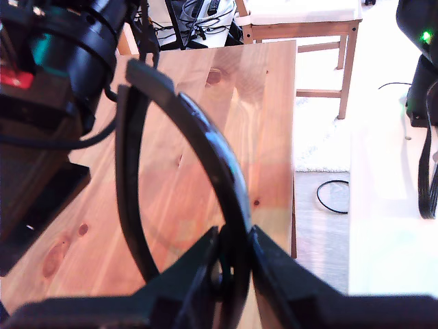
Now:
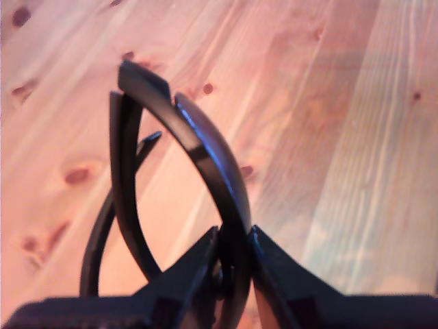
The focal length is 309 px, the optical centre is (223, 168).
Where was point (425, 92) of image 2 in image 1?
[262, 198]
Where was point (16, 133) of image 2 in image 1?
out of view
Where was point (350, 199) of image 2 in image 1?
hidden
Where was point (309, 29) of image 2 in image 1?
[170, 158]
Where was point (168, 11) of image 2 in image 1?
hidden
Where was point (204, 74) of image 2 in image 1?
[80, 216]
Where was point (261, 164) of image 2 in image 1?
hidden
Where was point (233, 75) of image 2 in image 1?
[106, 211]
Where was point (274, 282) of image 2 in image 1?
on the gripper
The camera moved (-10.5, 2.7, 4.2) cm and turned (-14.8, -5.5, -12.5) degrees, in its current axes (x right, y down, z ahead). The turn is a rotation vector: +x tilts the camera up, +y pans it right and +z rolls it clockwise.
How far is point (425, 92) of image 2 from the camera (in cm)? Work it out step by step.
In image 1: (262, 198)
Lens distortion: small
With the camera's turn undone = (262, 198) rotated by (14.8, 5.5, 12.5) degrees = (294, 129)
Shift in x = 294 − 425 = -131 px
Pixels from centre = 294 − 223 = 71 px
Depth = (focal length × move right − pixels from centre × move ahead) ÷ shift = (309 × (-10.5) − 71 × 4.2) ÷ (-131) = (-3244.5 − 298.2) ÷ (-131) = -3542.7 ÷ (-131) = 27.0 cm
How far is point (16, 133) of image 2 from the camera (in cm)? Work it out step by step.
In image 1: out of view, so can't triangulate
Depth by eye ≈ 32.1 cm
